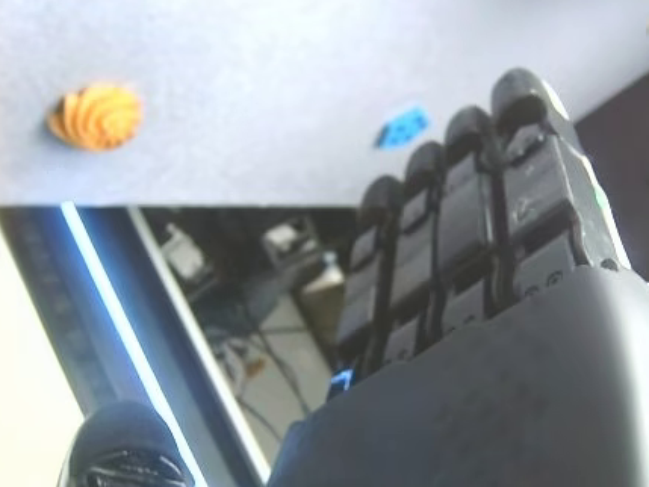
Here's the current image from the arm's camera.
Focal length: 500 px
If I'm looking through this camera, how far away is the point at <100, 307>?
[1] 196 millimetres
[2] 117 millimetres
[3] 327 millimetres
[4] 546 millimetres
4

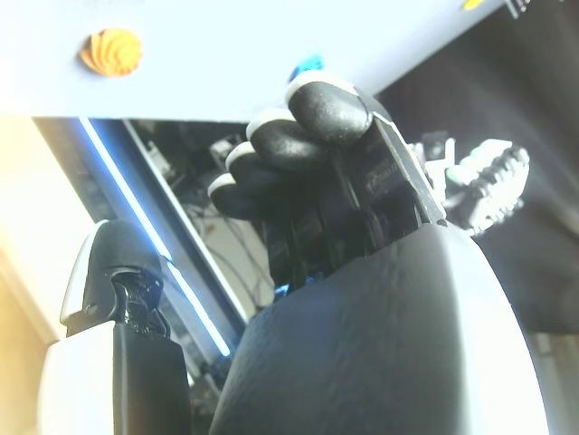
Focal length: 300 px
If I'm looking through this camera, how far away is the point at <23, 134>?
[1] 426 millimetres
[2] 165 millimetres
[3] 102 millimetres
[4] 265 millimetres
1

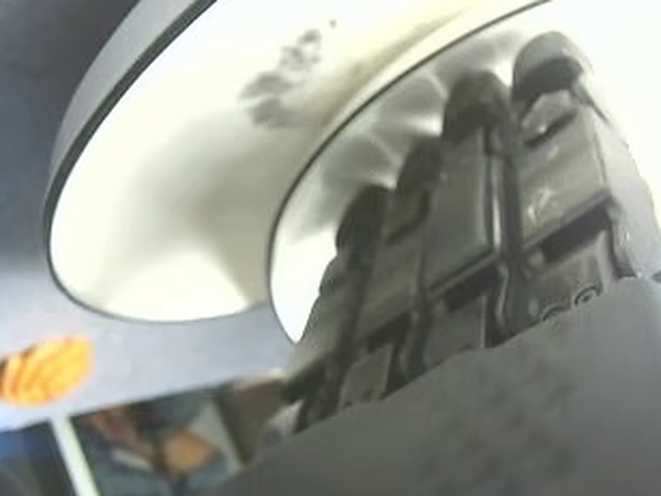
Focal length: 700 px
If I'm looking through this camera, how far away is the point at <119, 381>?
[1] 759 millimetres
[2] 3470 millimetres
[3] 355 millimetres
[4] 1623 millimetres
3

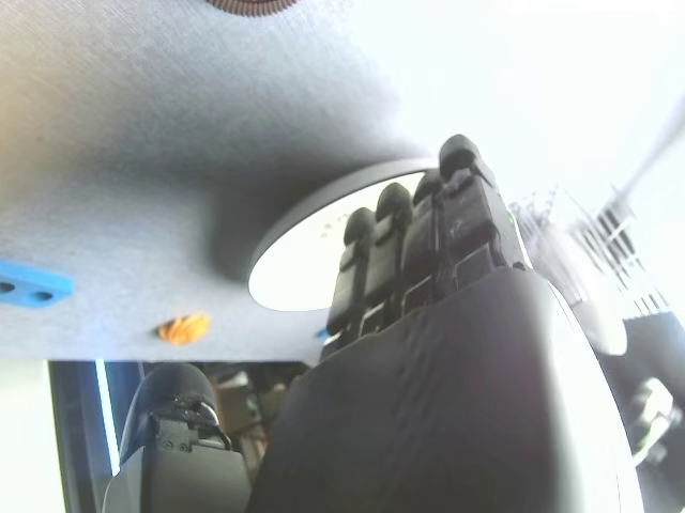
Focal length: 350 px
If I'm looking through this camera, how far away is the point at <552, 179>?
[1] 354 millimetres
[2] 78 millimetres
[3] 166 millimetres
1

